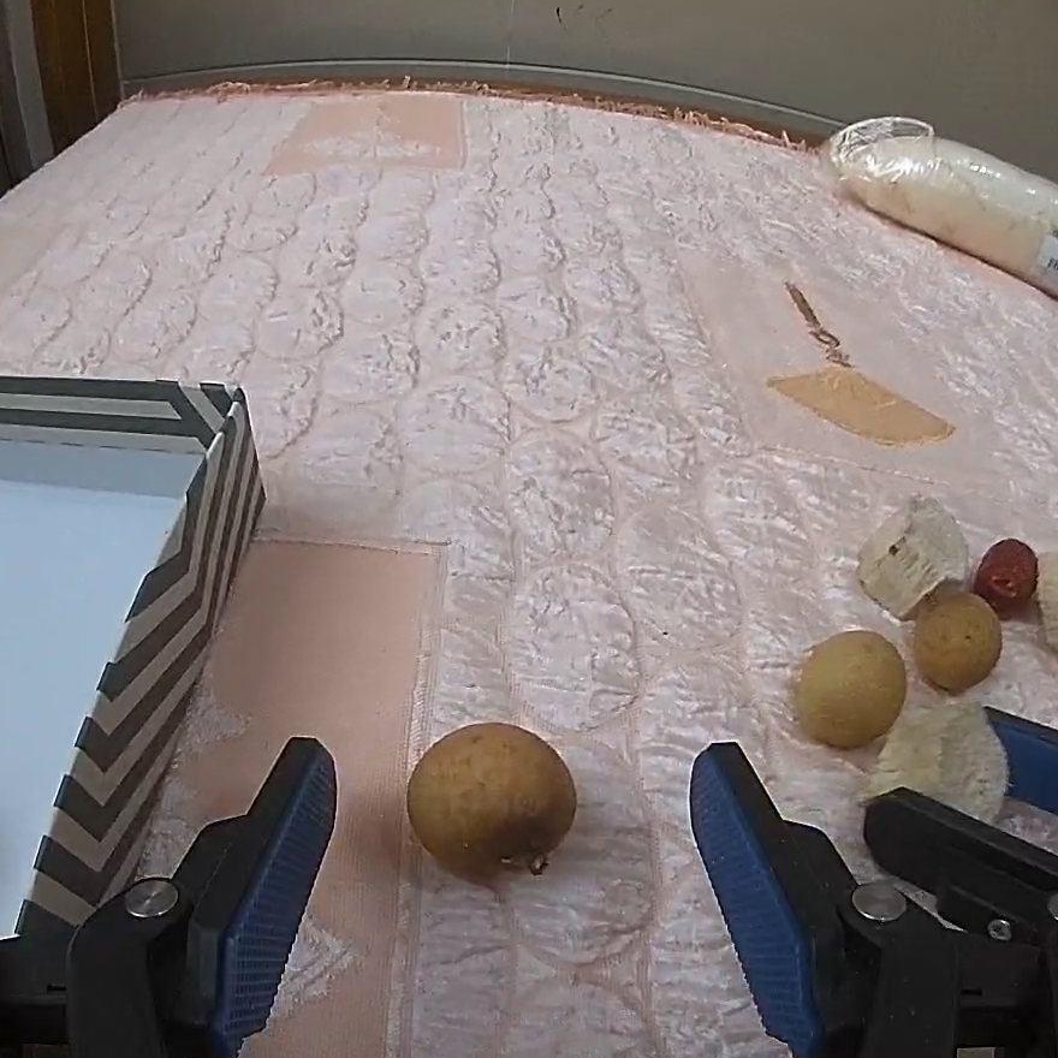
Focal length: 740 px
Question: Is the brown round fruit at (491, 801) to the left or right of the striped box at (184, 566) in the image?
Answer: right

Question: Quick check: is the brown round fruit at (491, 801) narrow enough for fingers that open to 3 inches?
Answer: yes

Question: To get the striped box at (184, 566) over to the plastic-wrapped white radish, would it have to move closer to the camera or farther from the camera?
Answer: farther

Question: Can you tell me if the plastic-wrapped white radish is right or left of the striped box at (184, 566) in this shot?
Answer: right

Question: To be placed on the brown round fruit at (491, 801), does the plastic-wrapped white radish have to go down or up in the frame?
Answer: down

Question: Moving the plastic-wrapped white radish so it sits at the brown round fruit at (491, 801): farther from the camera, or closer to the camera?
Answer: closer

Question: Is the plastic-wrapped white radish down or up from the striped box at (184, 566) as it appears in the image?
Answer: up

